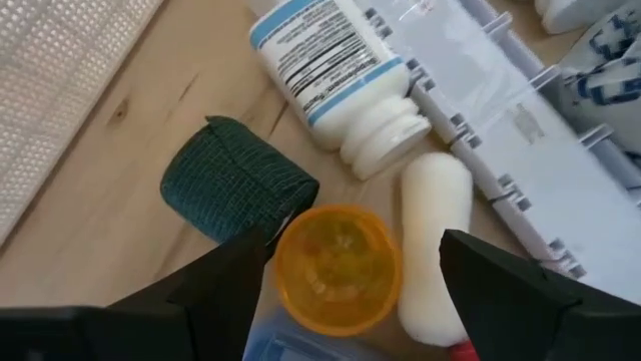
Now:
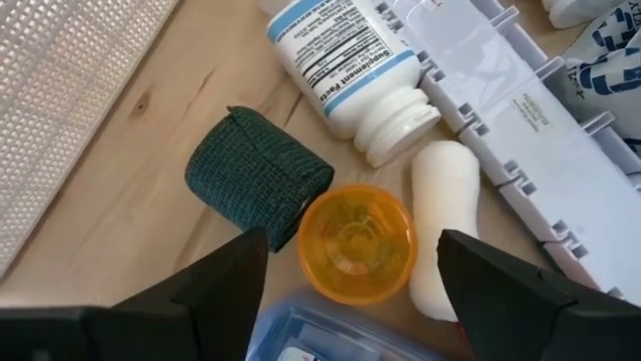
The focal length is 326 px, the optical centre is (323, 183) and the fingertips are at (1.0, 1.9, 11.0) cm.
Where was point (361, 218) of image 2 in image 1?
[343, 240]
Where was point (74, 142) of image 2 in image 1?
[47, 152]
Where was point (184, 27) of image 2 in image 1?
[168, 30]
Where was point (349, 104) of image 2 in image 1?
[334, 114]
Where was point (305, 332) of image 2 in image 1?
[286, 357]
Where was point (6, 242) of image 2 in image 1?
out of view
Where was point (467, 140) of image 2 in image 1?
[459, 153]
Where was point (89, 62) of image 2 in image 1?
[61, 68]
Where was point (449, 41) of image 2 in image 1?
[440, 48]
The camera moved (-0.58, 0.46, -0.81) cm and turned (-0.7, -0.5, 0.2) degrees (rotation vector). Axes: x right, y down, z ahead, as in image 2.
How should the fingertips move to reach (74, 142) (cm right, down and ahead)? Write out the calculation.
Match in image 1: (47, 152)
Lens distortion: small
With the camera's turn undone = (47, 152) rotated by (0.7, 0.5, -0.2) degrees = (51, 149)
Parallax in x = 51 - 74 = -23 px
Pixels from centre = 51 - 323 = -272 px
Depth = (focal length × move right - pixels from centre × move ahead) / parallax = (326 × (-0.58) - (-272) × (-0.81)) / (-23) = (-189.08 - 220.32) / (-23) = -409.4 / (-23) = 17.8 cm
Right of the camera ≈ -13.8 cm
Down from the camera ≈ -2.3 cm
From the fingertips = (right, down, depth) - fingertips = (-13.8, -2.3, 17.8) - (1.0, 1.9, 11.0) = (-14.8, -4.2, 6.8) cm
Between the fingers? no
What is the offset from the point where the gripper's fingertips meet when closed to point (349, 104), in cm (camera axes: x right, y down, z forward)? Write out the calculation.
Match in image 1: (334, 114)
Lens distortion: small
With the camera's turn undone = (334, 114) rotated by (0.7, 0.5, -0.2) degrees = (337, 110)
Parallax in x = 337 - 349 = -12 px
Pixels from centre = 337 - 323 = 14 px
Depth = (focal length × move right - pixels from centre × move ahead) / parallax = (326 × (-0.58) - 14 × (-0.81)) / (-12) = (-189.08 - (-11.34)) / (-12) = -177.74 / (-12) = 14.8 cm
Right of the camera = (x - centre x) × depth / focal length = (349 - 323) × 14.8 / 326 = 1.2 cm
Down from the camera = (y - centre y) × depth / focal length = (104 - 183) × 14.8 / 326 = -3.6 cm
From the fingertips = (right, down, depth) - fingertips = (1.2, -3.6, 14.8) - (1.0, 1.9, 11.0) = (0.2, -5.5, 3.8) cm
Between the fingers? no
